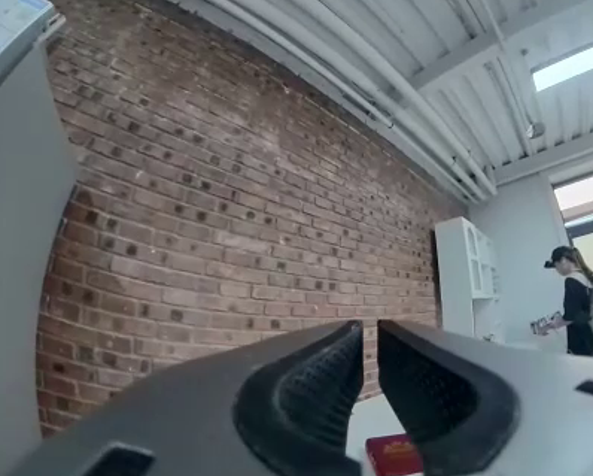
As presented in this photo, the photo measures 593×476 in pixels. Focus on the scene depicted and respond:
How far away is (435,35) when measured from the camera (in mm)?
946

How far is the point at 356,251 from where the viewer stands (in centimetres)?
120.6

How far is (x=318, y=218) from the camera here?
1.12 m

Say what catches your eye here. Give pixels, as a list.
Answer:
- book (394,461)
- person (574,299)

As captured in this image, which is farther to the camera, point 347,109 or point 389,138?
point 389,138

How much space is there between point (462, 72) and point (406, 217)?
115.0 cm

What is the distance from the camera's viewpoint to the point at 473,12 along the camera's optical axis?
2.259 feet

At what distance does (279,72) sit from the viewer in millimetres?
1149

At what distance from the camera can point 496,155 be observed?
1.85m

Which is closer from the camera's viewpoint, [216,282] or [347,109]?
[216,282]

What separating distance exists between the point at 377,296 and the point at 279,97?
49.33 inches

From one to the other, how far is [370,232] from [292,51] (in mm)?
1138

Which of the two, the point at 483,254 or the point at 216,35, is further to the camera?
the point at 483,254

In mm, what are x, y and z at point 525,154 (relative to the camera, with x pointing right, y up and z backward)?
(2724, 975, -1672)

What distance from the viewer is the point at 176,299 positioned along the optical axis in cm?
76.1

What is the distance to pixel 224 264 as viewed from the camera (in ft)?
2.83

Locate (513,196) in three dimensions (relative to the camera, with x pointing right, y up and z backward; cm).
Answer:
(258.0, 44.4, -185.1)

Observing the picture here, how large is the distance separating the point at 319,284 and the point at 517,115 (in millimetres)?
2433
